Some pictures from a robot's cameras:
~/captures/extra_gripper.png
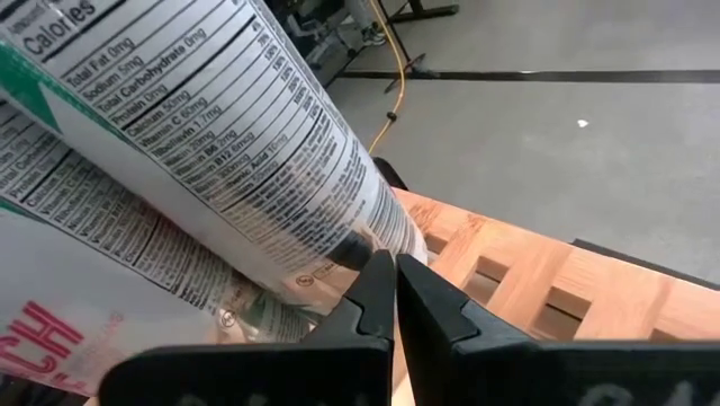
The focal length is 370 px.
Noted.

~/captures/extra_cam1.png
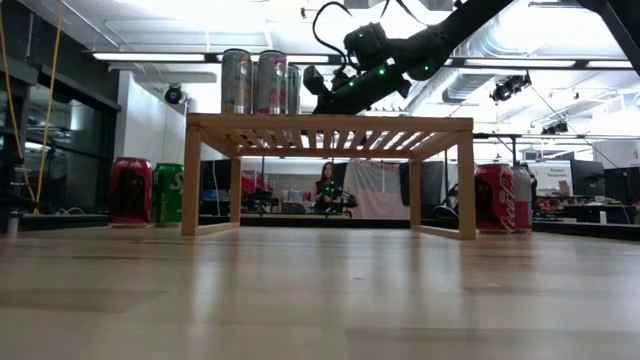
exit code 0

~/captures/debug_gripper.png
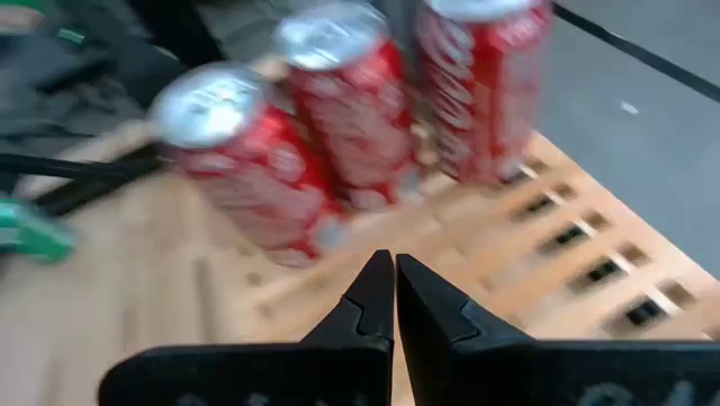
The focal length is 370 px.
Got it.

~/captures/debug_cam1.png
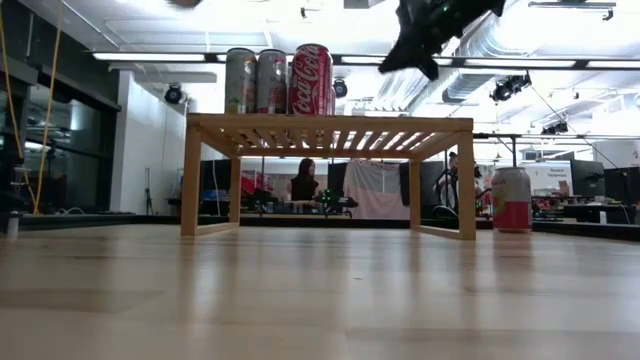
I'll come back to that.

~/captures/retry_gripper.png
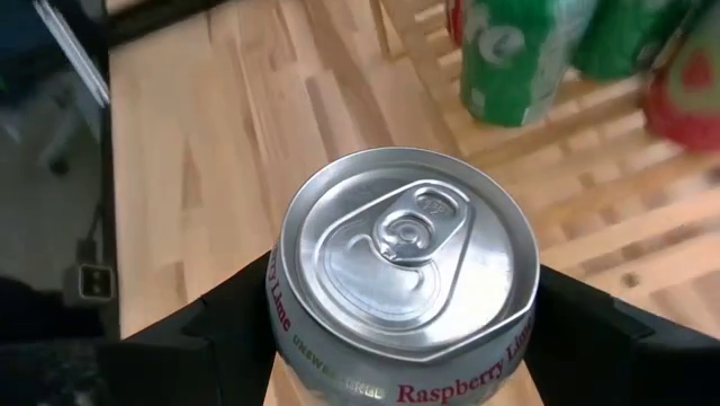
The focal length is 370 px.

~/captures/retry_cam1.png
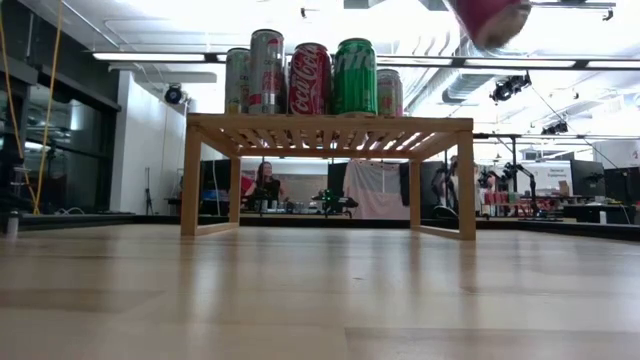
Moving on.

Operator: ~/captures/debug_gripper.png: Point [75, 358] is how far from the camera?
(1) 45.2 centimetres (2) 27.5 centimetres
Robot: (1) 45.2 centimetres
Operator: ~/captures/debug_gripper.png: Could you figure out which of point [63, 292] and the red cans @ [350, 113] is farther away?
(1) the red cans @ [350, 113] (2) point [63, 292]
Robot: (2) point [63, 292]
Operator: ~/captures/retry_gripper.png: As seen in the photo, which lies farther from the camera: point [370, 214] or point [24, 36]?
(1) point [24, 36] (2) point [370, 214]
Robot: (1) point [24, 36]
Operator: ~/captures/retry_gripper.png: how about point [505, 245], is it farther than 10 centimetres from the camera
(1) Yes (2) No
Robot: (2) No
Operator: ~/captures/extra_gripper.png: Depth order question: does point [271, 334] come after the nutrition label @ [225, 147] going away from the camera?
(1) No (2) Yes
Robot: (2) Yes
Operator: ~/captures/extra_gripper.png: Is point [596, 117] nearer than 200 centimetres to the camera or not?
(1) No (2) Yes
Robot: (2) Yes
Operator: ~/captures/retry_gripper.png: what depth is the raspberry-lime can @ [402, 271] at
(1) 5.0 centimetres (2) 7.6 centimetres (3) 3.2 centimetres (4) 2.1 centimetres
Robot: (2) 7.6 centimetres
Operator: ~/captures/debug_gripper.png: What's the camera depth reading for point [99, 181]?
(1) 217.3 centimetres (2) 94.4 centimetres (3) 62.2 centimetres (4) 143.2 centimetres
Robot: (3) 62.2 centimetres
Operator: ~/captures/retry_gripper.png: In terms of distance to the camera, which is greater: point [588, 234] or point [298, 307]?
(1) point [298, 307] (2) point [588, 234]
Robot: (2) point [588, 234]
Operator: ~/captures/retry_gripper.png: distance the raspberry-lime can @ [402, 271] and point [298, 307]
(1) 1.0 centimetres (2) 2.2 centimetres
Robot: (2) 2.2 centimetres
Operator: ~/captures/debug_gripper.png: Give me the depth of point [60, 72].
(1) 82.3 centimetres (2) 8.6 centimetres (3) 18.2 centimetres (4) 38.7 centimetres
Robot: (1) 82.3 centimetres
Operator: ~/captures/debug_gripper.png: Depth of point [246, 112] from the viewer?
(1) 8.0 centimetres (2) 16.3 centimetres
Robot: (2) 16.3 centimetres
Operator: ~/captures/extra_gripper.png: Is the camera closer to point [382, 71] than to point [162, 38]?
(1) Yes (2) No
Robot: (2) No
